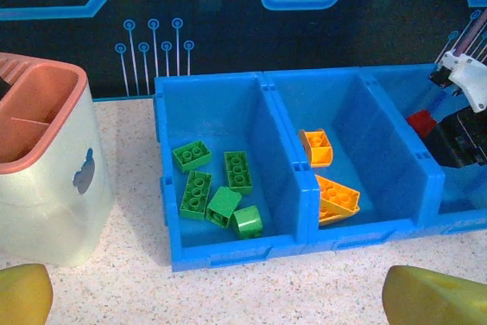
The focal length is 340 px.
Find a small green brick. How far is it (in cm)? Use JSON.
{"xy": [190, 156], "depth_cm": 49.1}
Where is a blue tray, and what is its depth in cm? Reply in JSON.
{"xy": [254, 113], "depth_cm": 49.8}
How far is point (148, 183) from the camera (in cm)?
48.3
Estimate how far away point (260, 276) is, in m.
0.408
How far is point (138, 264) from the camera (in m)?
0.408
